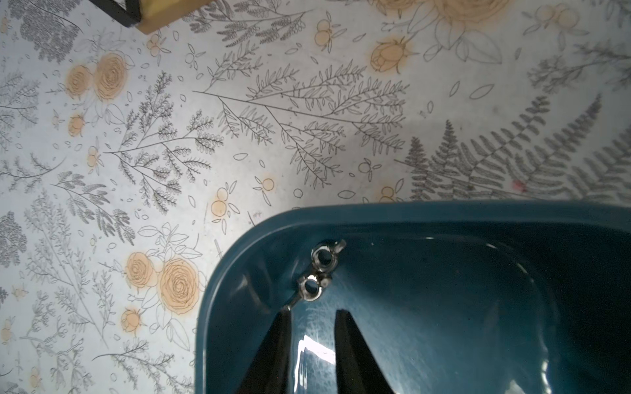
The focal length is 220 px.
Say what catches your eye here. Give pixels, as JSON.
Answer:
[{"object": "storage box", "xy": [444, 211]}]

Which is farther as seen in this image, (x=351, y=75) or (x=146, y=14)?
(x=146, y=14)

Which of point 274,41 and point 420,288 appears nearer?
point 420,288

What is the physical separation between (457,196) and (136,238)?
0.770 ft

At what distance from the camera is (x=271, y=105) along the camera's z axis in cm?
15.5

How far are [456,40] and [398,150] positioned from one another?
0.216ft

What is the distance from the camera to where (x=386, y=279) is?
12.8cm

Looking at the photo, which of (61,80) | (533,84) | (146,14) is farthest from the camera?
(61,80)

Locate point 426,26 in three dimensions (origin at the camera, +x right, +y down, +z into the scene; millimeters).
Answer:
(68, -94, 131)

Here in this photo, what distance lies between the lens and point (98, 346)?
0.188 metres

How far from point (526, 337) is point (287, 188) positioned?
148 millimetres

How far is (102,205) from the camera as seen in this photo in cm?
19.3

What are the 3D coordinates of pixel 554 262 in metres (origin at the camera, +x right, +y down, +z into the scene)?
(0.109, 0.027, 0.099)

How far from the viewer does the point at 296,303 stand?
0.140 m

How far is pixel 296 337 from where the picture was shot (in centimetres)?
14.0

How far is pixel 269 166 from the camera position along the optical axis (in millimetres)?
154

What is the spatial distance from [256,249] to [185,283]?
4.61 inches

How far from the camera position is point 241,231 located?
157 mm
